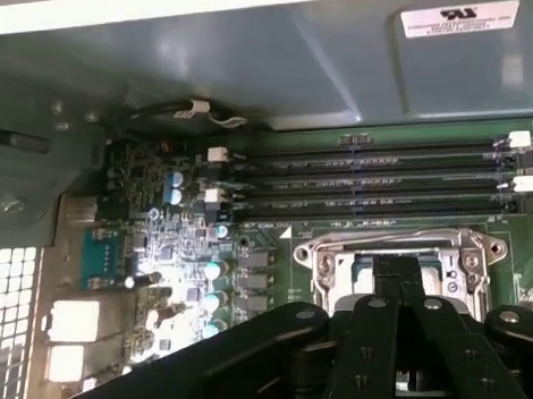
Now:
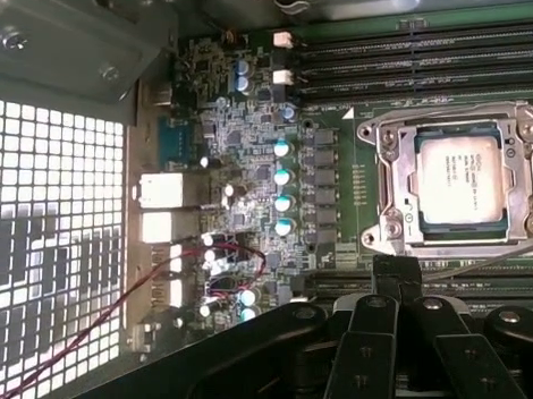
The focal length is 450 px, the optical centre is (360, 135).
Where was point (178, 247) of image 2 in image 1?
[92, 381]
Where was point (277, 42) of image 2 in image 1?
[211, 158]
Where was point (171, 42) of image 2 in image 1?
[95, 160]
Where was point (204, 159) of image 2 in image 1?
[130, 278]
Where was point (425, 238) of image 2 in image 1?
hidden
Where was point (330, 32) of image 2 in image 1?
[272, 144]
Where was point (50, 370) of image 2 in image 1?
out of view
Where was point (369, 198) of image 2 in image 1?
hidden
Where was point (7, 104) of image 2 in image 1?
out of view
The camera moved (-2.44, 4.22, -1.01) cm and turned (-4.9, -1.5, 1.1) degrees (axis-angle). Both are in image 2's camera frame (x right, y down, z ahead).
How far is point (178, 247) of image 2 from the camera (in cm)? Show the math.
In image 1: (92, 381)
Lens distortion: small
Corrected for the turn = (92, 381) rotated by (4.9, 1.5, -1.1) degrees = (122, 335)
Shift in y = 335 - 247 = 88 px
Pixels from centre = 335 - 135 = 200 px
Depth = (focal length * move down - pixels from centre * move ahead) / shift = (450 * 4.22 - 200 * (-1.01)) / 88 = (1899 - (-202)) / 88 = 2101 / 88 = 23.9 cm
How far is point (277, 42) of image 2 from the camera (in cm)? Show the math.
In image 1: (211, 158)
Lens distortion: small
Corrected for the turn = (211, 158) rotated by (4.9, 1.5, -1.1) degrees = (224, 122)
Shift in y = 122 - 42 = 80 px
Pixels from centre = 122 - 135 = -13 px
Depth = (focal length * move down - pixels from centre * move ahead) / shift = (450 * 4.22 - (-13) * (-1.01)) / 80 = (1899 - 13.13) / 80 = 1885.87 / 80 = 23.6 cm
